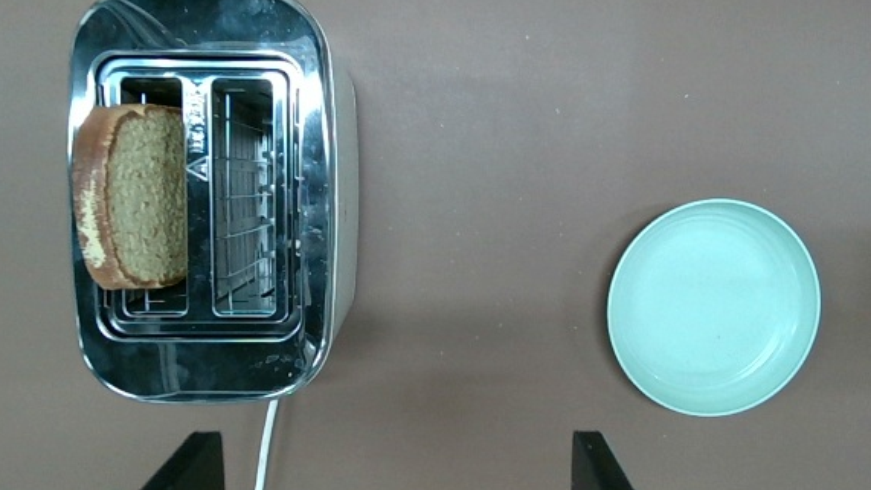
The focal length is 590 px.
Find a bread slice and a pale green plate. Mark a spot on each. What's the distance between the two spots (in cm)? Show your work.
Bread slice: at (128, 148), depth: about 31.5 cm
Pale green plate: at (714, 296), depth: about 54.8 cm
Gap across the image: about 43.8 cm
Depth gap = 54.8 - 31.5 = 23.3 cm
Distance = sqrt(gap across the image^2 + depth gap^2) = sqrt(43.8^2 + 23.3^2) = 49.6 cm
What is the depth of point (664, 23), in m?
0.535
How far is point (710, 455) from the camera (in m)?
0.563
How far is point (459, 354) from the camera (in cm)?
54.4
